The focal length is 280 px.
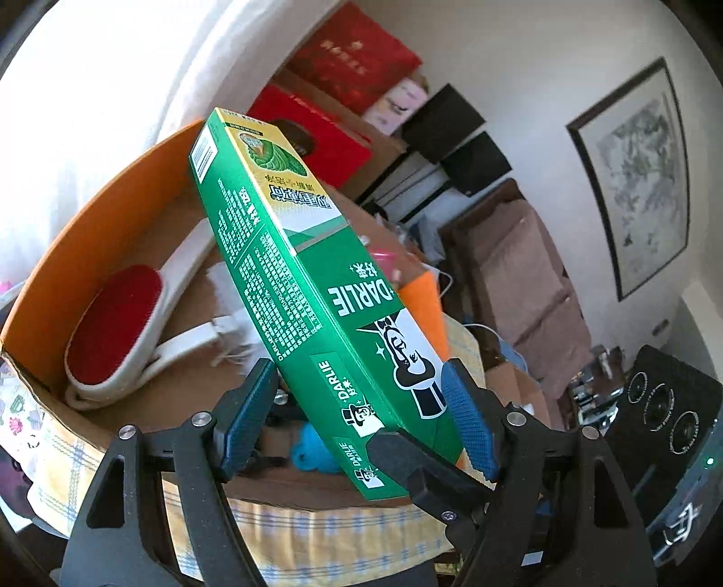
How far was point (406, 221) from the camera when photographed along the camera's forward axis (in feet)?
3.590

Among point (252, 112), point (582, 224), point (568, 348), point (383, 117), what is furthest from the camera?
point (568, 348)

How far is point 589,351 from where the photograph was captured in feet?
5.292

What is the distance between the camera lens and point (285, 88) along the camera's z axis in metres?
0.424

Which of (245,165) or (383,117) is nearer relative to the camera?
(245,165)

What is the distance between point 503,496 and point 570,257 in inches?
68.66

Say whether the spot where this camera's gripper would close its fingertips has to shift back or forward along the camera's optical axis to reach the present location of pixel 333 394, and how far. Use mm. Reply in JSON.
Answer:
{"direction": "back", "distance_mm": 30}

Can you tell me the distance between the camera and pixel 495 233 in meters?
1.030

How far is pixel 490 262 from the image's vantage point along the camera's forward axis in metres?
1.000

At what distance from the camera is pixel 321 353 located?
102mm

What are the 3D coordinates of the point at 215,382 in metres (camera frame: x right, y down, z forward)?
(-0.102, 0.065, 0.173)

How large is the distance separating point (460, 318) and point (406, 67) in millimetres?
707

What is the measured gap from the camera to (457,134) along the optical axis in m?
0.664

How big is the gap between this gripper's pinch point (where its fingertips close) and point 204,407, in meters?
0.118

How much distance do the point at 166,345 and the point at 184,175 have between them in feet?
0.534

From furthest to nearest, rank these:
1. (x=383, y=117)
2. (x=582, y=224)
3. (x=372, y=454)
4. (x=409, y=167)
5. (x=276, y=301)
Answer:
1. (x=582, y=224)
2. (x=409, y=167)
3. (x=383, y=117)
4. (x=276, y=301)
5. (x=372, y=454)

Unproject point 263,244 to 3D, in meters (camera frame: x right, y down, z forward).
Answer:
(-0.041, -0.020, 0.113)

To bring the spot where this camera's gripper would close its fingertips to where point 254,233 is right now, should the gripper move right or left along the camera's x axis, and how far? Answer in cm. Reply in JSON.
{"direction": "left", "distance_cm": 4.6}

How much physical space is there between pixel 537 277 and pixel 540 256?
0.313 feet

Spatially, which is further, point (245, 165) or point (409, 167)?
point (409, 167)

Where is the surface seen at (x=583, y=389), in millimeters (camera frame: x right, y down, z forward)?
(2119, 939, 1872)

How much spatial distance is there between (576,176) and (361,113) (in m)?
1.110

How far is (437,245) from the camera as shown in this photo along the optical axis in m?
1.058

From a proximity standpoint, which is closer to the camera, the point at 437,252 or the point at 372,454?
the point at 372,454

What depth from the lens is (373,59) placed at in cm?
43.6

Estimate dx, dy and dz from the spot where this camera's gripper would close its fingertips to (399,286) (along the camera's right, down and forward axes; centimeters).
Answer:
(4.6, -3.9, 18.5)

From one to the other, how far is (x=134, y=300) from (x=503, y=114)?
118.4 cm
